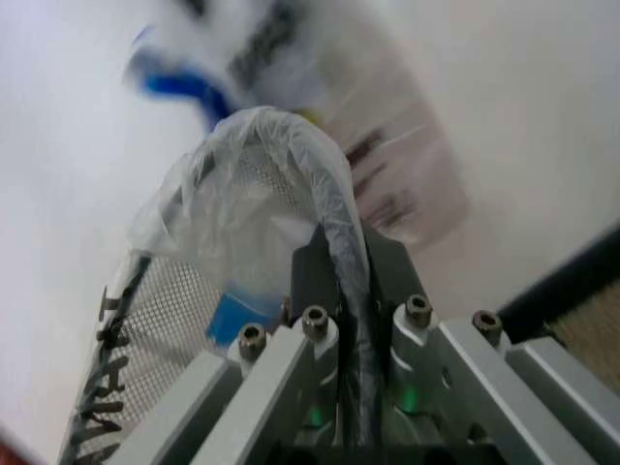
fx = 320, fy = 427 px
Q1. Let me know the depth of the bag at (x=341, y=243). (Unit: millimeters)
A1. About 111 millimeters.

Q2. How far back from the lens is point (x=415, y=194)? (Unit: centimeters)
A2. Somewhere near 36.0 centimeters.

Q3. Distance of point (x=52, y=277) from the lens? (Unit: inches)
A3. Maybe 19.9 inches.

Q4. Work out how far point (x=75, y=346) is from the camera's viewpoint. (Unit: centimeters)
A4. It's 54.7 centimeters away.

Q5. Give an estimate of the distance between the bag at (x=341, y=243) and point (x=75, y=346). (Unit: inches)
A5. That's roughly 24.5 inches.

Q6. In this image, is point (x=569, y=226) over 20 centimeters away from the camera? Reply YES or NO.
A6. YES

